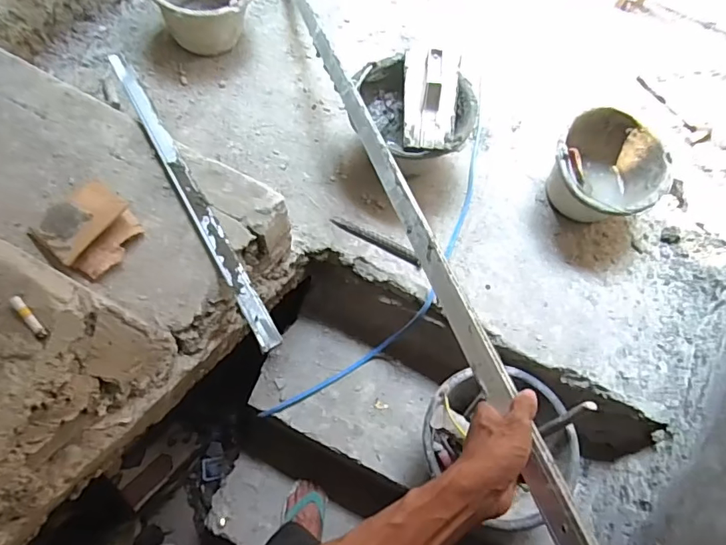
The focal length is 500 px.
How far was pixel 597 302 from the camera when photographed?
1.052 metres

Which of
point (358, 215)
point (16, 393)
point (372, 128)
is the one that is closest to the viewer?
point (16, 393)

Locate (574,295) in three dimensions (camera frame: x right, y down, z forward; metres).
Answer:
(0.452, 0.049, 1.062)

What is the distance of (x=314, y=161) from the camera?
1119 millimetres

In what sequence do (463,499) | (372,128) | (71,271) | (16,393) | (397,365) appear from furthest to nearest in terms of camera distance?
(397,365), (372,128), (71,271), (16,393), (463,499)

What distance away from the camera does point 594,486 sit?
43.52 inches

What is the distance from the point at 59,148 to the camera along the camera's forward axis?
0.797m

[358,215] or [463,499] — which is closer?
[463,499]

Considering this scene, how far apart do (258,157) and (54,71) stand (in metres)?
0.525

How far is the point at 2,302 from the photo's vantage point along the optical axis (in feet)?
1.525

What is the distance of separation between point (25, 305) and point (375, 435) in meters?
0.818

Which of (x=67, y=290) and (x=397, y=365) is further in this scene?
(x=397, y=365)

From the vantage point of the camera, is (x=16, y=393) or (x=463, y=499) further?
(x=16, y=393)

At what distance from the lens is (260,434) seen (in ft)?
4.221

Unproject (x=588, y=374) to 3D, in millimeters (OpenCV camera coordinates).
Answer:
(450, 204, 995)

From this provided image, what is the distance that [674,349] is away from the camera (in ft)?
3.341

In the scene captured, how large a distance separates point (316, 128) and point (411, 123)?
0.950ft

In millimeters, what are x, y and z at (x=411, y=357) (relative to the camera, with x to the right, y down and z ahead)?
(114, 203, 1182)

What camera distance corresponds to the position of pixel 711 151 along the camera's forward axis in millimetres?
1182

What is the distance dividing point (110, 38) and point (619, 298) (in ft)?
4.350

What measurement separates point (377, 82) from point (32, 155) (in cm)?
65.0

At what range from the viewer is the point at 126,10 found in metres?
1.245

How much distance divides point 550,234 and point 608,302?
188 millimetres
